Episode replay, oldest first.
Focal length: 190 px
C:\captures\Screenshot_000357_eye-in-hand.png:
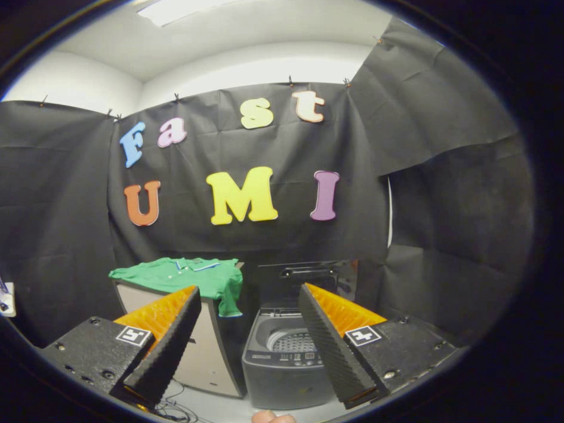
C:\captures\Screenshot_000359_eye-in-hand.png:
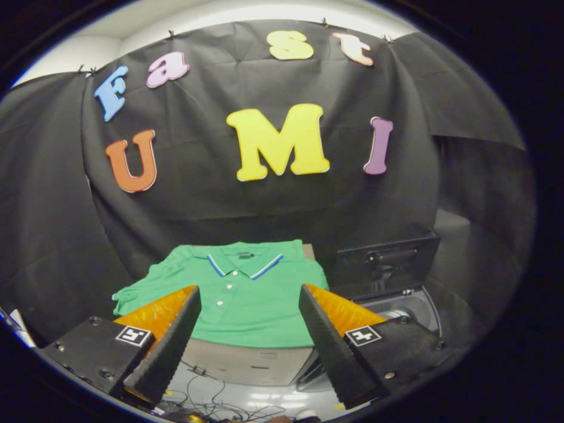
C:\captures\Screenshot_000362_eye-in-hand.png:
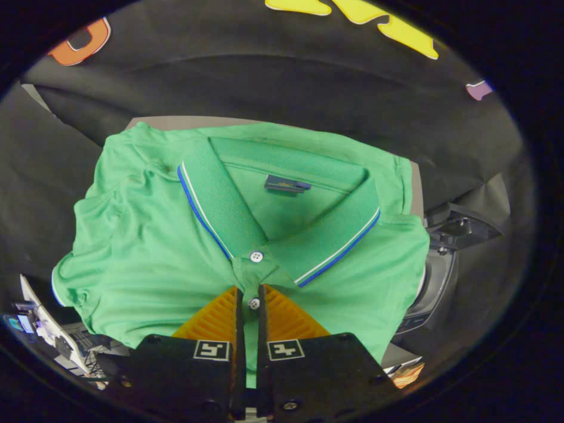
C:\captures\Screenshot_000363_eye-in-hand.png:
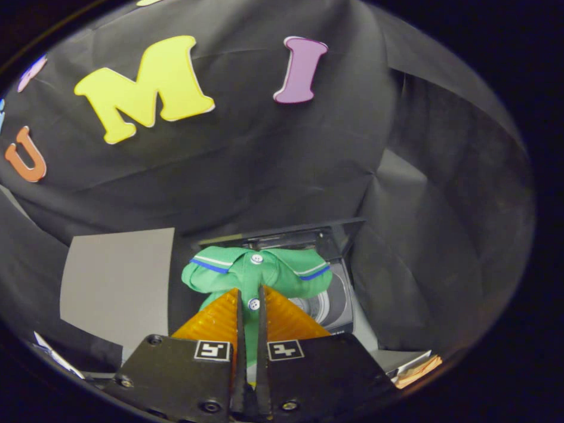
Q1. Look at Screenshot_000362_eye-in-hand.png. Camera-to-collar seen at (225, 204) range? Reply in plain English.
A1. Maybe 13.4 cm.

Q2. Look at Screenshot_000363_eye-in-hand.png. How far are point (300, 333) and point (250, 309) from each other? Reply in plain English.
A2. About 4.2 cm, straight-line.

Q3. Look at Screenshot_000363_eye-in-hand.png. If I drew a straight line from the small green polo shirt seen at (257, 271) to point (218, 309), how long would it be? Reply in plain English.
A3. Roughly 4.4 cm in a straight line.

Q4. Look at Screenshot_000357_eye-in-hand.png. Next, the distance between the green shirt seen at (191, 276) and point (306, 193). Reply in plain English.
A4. approx 70.0 cm

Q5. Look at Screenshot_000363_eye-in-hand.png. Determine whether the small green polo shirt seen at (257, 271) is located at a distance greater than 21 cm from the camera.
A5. no

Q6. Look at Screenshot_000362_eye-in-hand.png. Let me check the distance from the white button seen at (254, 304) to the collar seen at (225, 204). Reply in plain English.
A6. That's roughly 8.3 cm.

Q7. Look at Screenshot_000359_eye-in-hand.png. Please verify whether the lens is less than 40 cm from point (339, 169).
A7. no

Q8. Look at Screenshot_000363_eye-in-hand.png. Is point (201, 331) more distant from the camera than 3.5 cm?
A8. yes

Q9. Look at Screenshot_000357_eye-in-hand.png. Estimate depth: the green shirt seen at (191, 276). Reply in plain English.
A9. Close to 49.5 cm.

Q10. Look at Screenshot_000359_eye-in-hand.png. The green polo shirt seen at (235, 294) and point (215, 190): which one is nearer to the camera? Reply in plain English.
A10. It's the green polo shirt seen at (235, 294).

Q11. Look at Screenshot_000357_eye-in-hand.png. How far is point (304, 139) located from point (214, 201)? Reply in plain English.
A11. Roughly 61.4 cm.

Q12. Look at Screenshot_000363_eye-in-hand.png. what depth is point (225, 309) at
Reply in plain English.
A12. Around 9.0 cm.

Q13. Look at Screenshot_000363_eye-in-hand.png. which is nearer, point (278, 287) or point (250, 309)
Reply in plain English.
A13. Point (250, 309).

